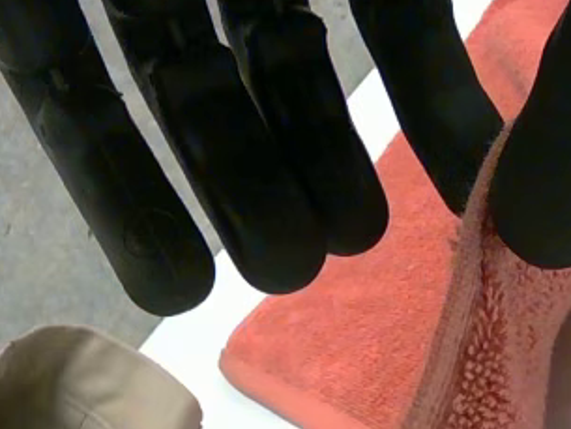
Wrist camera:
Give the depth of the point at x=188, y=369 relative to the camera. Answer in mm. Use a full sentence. In this image, the depth of the point at x=188, y=369 is roughly 528 mm.
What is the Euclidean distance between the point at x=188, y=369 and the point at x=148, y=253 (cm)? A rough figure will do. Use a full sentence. The Euclidean distance from the point at x=188, y=369 to the point at x=148, y=253 measures 42 cm.
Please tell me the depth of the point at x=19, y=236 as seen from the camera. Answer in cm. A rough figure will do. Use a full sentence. From the lens, the point at x=19, y=236 is about 65 cm away.
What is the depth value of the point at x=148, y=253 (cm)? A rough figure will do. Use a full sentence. The z-distance from the camera to the point at x=148, y=253 is 12 cm.
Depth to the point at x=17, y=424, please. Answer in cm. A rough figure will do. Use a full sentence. The estimated depth of the point at x=17, y=424 from the camera is 33 cm.
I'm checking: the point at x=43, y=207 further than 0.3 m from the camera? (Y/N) Y
